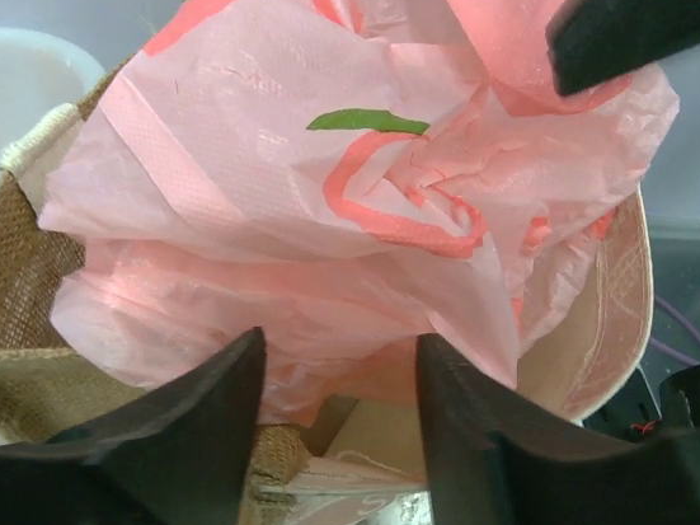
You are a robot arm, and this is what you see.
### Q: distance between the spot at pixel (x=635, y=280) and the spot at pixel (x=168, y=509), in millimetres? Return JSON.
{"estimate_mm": 173}

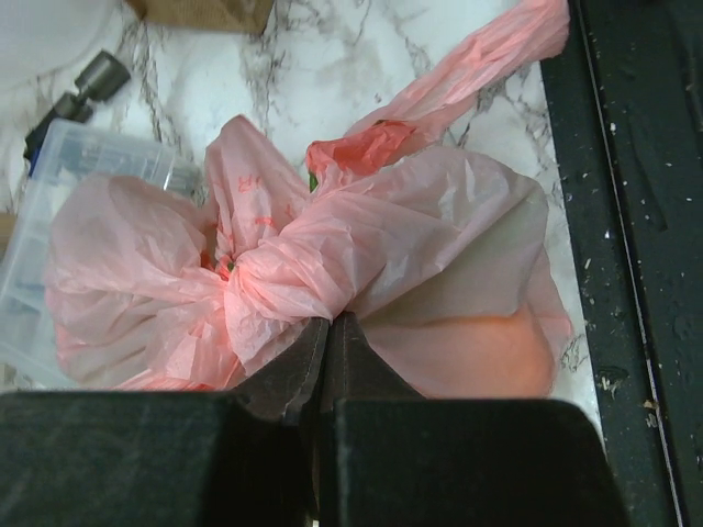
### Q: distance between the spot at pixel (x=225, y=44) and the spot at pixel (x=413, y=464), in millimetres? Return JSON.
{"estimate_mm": 407}

